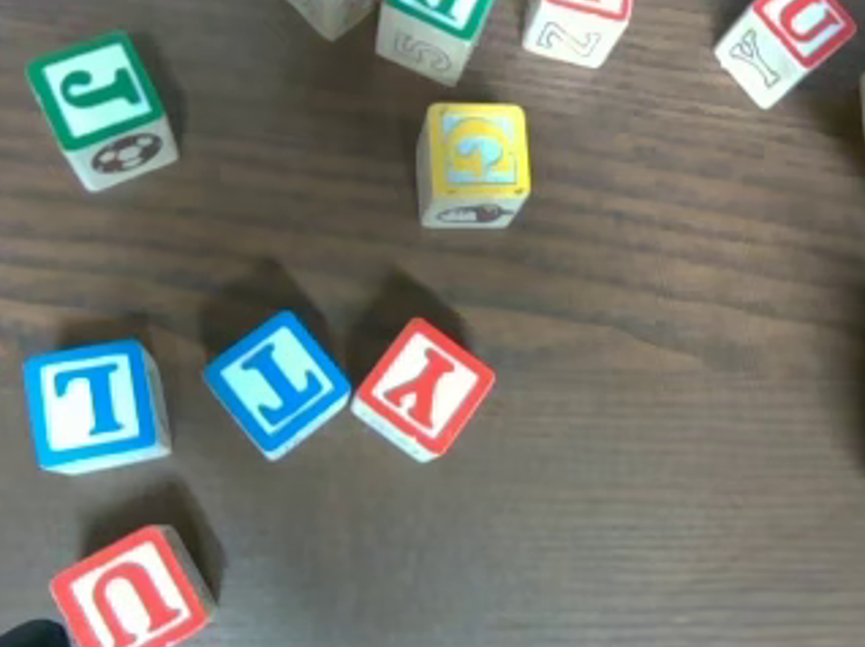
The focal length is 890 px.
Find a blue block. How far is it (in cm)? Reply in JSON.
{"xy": [278, 384], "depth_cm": 24.5}
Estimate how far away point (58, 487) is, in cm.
25.7
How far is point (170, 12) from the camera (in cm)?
28.9
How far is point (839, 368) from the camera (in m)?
0.315
